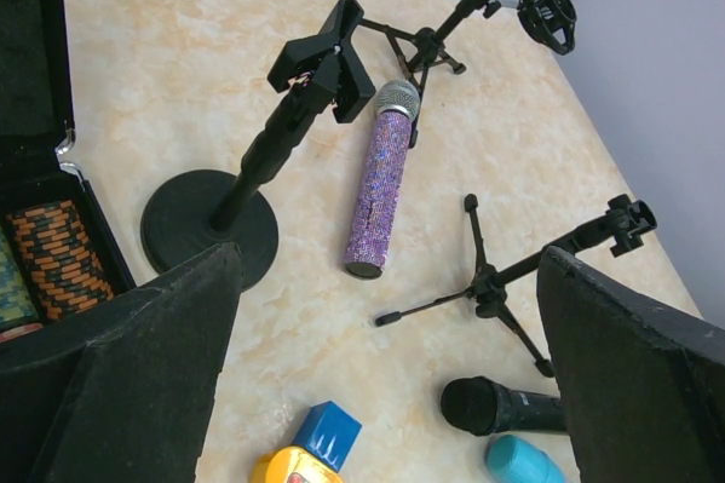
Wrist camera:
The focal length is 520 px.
1. Am I, at my fingertips, closer than 20 inches to the round-base stand near (177,235)?
Yep.
2. Distance between end-effector fingertips and the black microphone? (in inches) Roughly is fine.
14 inches.
3. To get my fingers lined up with the small black tripod stand near (626,222), which way and how far do I move sideways? (in inches) Roughly is fine.
8 inches right.
4. What's the remaining forward stroke to the small black tripod stand near (626,222)? (in inches) Roughly is fine.
7 inches.
